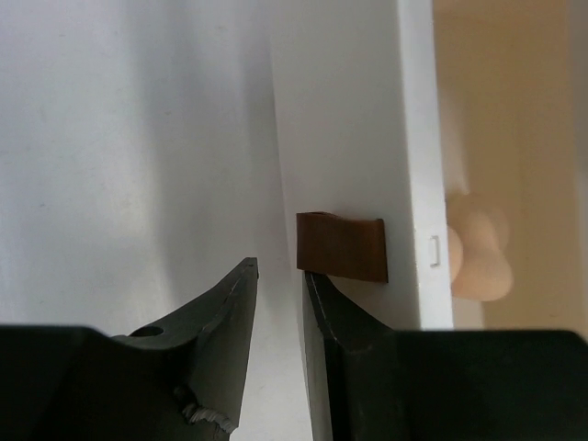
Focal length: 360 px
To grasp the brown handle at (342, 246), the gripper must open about 19 mm.
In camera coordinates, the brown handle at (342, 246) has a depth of 117 mm.
